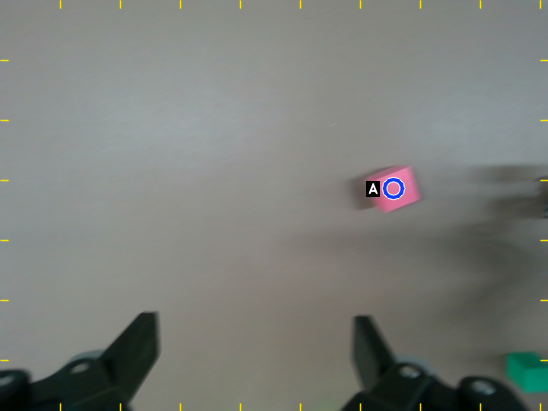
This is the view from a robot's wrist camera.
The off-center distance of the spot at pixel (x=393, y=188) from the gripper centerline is 20.4 centimeters to the right.
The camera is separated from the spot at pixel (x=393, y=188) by 55.3 centimeters.
